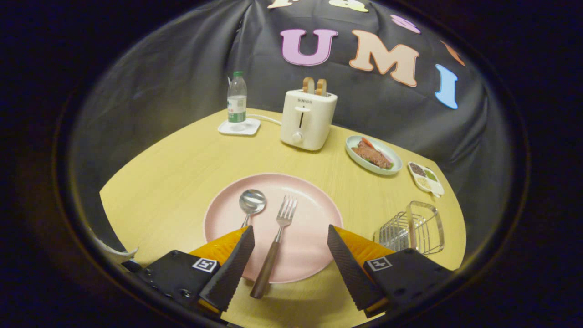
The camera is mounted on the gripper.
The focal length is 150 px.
1. Could you tell me how far apart the fork at pixel (276, 241) and the cream toaster at pixel (307, 119) really are?
Around 308 mm, point to point.
2. Which is the closer of the two, the spoon at pixel (252, 202) or the pink plate at pixel (309, 255)?
The pink plate.
3. Estimate how far from the lens the spot at pixel (239, 144) is.
Maybe 400 mm.
4. how far away is the cream toaster at pixel (307, 119) from the camera in this shot
Roughly 346 mm.
